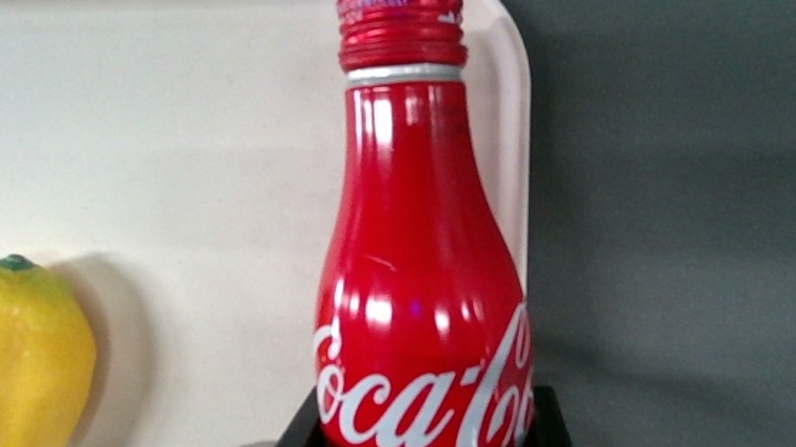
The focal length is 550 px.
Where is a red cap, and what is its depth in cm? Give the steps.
Location: (400, 22)
Edges: (339, 26), (462, 20)
Size in pixels = √((462 - 339)² + (26 - 20)²) = 123 px
Real size ≈ 2.6 cm
Distance = focal length · real size / size in pixels = 550 · 2.6 / 123 = 11.6 cm
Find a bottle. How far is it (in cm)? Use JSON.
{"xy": [419, 266], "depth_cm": 11.1}
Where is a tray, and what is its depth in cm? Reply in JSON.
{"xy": [185, 137], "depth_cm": 18.0}
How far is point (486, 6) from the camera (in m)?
0.156
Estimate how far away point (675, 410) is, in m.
0.173
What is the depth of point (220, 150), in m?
0.179
